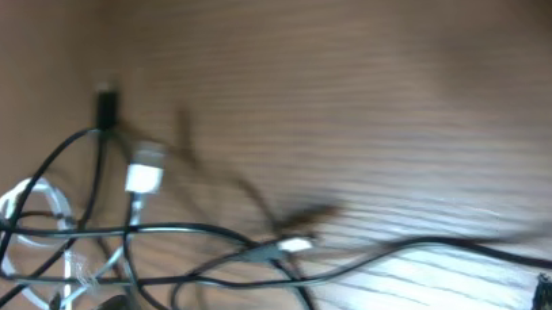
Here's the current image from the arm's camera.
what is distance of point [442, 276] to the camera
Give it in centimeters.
17.6
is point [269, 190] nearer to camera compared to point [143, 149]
Yes
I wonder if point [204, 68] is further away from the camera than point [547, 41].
Yes
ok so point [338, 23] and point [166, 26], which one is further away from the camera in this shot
point [166, 26]
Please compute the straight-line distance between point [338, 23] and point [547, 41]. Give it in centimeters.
8.2
